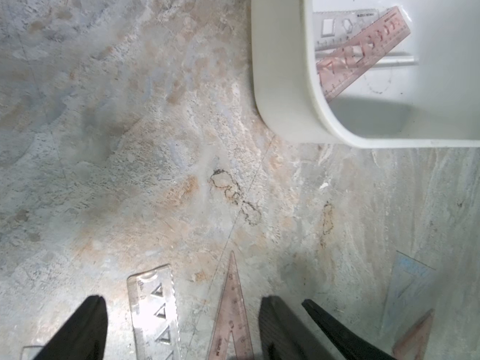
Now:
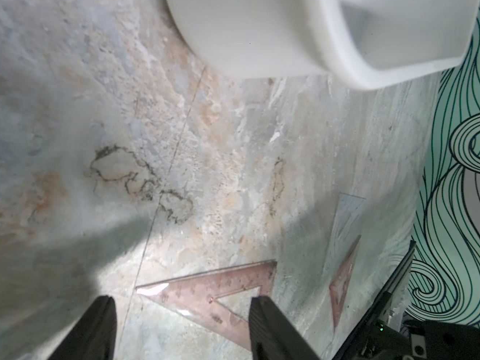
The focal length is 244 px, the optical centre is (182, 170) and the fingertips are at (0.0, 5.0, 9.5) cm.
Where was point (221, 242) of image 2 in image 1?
[279, 250]
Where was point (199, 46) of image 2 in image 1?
[271, 124]
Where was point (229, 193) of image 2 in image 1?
[286, 216]
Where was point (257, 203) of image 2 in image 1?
[309, 231]
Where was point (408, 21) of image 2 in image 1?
[444, 113]
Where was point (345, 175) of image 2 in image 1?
[401, 236]
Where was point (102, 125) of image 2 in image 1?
[218, 158]
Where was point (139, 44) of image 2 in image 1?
[240, 122]
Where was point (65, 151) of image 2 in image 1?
[201, 167]
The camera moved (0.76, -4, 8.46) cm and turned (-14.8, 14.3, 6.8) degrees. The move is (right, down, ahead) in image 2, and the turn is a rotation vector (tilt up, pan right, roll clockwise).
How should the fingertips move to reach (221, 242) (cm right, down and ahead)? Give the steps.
Match in image 1: (279, 250)
Lens distortion: small
Without the rotation = (279, 250) rotated by (14.8, -14.3, -6.8) degrees = (215, 174)
Shift in y = 174 - 242 = -68 px
Pixels from centre = 174 - 170 = 4 px
Depth = (focal length * move down - pixels from centre * move ahead) / shift = (244 * (-4) - 4 * 8.46) / (-68) = (-976 - 33.84) / (-68) = -1009.84 / (-68) = 14.9 cm
Right of the camera ≈ 2.4 cm
Down from the camera ≈ 4.1 cm
Offset = (right, down, depth) - fingertips = (2.4, 4.1, 14.9) - (0.0, 5.0, 9.5) = (2.4, -0.9, 5.4) cm
Between the fingers? no
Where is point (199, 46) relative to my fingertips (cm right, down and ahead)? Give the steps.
Match in image 1: (271, 124)
Lens distortion: small
Without the rotation = (271, 124) rotated by (14.8, -14.3, -6.8) degrees = (201, 51)
Shift in y = 51 - 46 = 5 px, too small to triangulate
Depth ≈ 9.7 cm
Right of the camera ≈ 0.7 cm
Down from the camera ≈ -4.6 cm
Offset = (right, down, depth) - fingertips = (0.7, -4.6, 9.7) - (0.0, 5.0, 9.5) = (0.7, -9.6, 0.2) cm
Between the fingers? no
